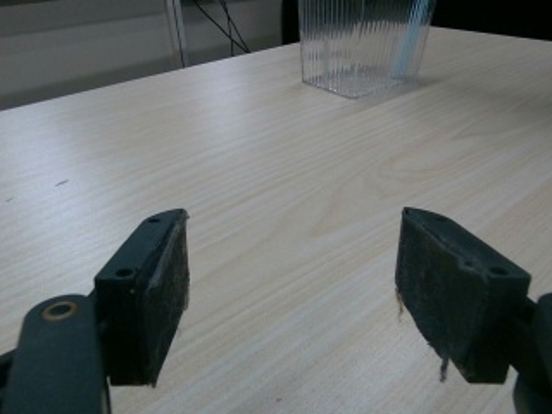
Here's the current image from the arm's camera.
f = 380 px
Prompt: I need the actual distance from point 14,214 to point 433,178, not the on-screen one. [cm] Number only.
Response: 25.9

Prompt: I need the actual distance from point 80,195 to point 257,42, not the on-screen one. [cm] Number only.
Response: 158.4

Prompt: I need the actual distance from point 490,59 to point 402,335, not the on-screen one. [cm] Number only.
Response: 42.8

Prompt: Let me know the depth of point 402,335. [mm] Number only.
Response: 147

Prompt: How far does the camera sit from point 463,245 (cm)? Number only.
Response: 7.9

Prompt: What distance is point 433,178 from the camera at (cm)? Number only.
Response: 23.9

